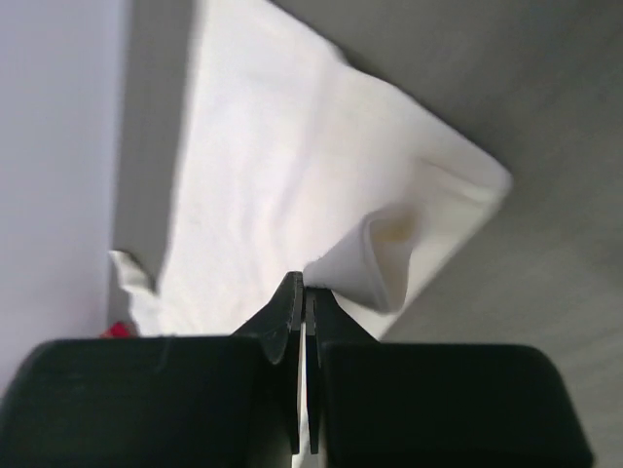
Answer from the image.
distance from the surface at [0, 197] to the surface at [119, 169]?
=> about 6.1 inches
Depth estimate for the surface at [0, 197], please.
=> about 17.8 inches
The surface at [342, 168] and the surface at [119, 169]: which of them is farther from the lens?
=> the surface at [119, 169]
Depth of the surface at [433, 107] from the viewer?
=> about 6.7 inches
